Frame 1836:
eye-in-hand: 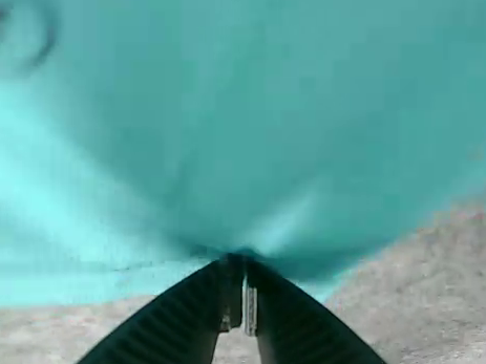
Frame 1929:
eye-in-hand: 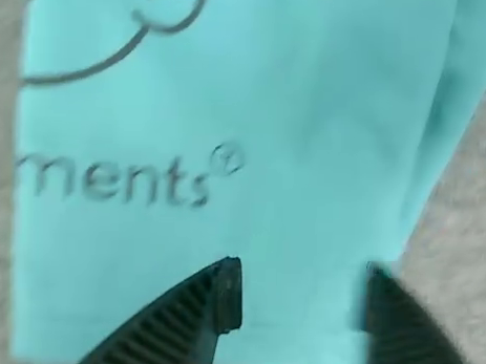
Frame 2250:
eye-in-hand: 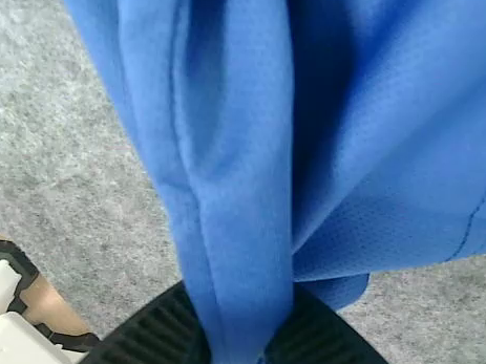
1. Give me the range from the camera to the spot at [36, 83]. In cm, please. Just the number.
15.5
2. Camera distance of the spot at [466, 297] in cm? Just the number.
15.9
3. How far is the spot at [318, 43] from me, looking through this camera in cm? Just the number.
11.1
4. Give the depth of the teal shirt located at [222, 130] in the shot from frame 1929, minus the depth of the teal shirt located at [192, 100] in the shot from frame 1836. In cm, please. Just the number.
8.5
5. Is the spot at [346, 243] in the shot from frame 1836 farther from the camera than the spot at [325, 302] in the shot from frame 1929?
no
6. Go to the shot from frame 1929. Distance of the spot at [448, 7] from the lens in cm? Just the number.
17.9
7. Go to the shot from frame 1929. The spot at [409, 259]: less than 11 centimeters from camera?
no
